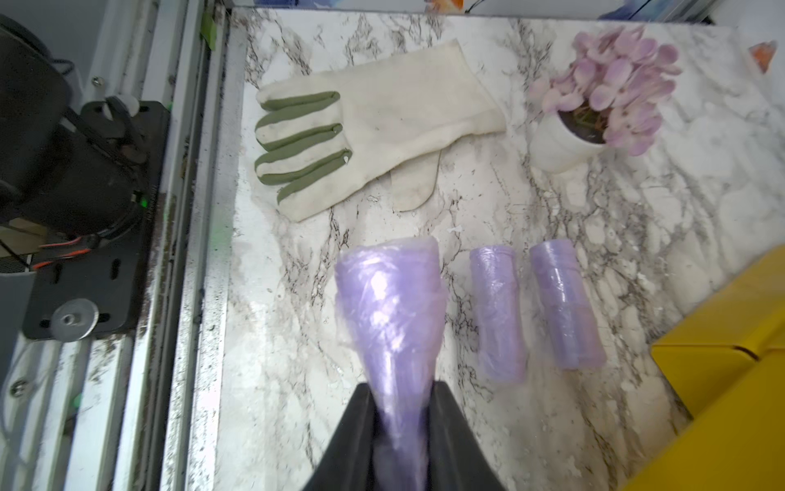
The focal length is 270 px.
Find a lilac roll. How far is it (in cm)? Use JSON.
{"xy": [492, 261], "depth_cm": 23.7}
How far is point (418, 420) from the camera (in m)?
0.074
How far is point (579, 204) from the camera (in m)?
0.296
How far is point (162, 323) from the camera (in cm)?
22.7
